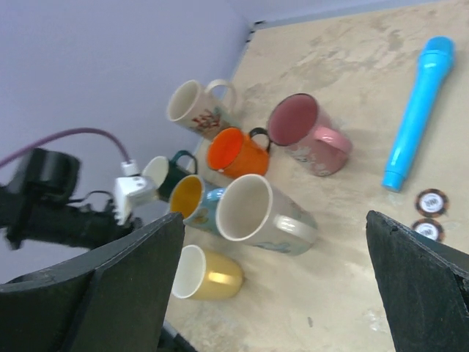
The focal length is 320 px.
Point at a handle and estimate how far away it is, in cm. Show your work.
Pixel: (327, 135)
Edge pixels: (315, 129), (352, 147)
Span in the image = √((352 - 315)² + (147 - 129)²) = 41 px
Physical span ≈ 5.4 cm
Distance from the camera = focal length · physical span / span in the image = 320 · 5.4 / 41 = 42.1 cm
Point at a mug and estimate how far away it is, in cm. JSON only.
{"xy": [300, 130], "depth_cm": 45.3}
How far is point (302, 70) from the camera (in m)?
0.662
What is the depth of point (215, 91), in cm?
83.0
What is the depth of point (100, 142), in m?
0.667
